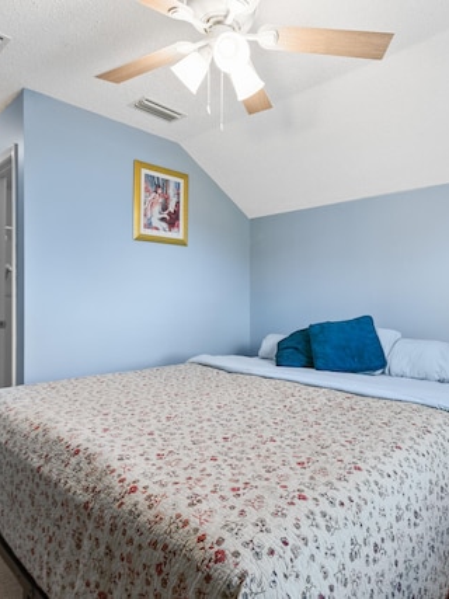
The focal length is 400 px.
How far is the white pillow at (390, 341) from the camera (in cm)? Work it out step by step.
Edges: (386, 328), (386, 355)
Real size ≈ 19.1 cm
Size in pixels = 355 - 328 = 27 px
Depth = focal length × real size / size in pixels = 400 × 19.1 / 27 = 283.0 cm
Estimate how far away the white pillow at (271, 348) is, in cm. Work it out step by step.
Edges: (276, 333), (263, 359)
Real size ≈ 24.1 cm
Size in pixels = √((276 - 263)² + (359 - 333)²) = 29 px
Depth = focal length × real size / size in pixels = 400 × 24.1 / 29 = 332.4 cm
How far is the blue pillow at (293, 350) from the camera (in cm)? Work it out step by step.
Edges: (302, 328), (302, 367)
Real size ≈ 28.1 cm
Size in pixels = 367 - 328 = 39 px
Depth = focal length × real size / size in pixels = 400 × 28.1 / 39 = 288.2 cm
